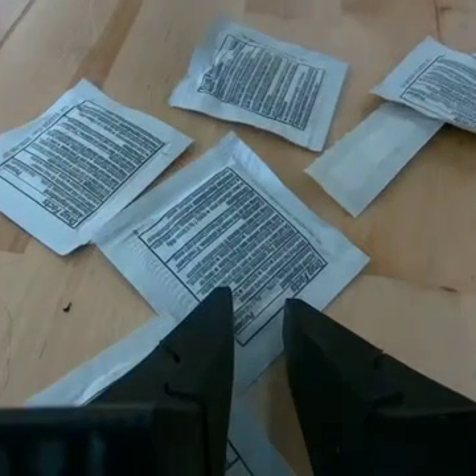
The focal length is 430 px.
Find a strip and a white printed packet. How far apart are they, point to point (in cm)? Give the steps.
Strip: at (364, 160), depth: about 14.0 cm
White printed packet: at (64, 169), depth: about 13.0 cm
Offset across the image: about 9.5 cm
Depth offset = 14.0 - 13.0 = 1.0 cm
Total distance = sqrt(offset across the image^2 + depth offset^2) = sqrt(9.5^2 + 1.0^2) = 9.6 cm
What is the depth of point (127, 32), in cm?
17.0
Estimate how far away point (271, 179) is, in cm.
13.3
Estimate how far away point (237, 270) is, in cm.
11.6
